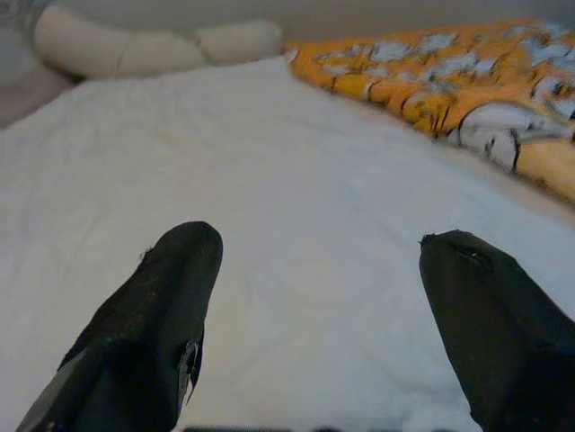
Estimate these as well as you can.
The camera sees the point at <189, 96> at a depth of 917 mm.
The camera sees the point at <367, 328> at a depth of 333 mm.
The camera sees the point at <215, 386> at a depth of 309 mm.
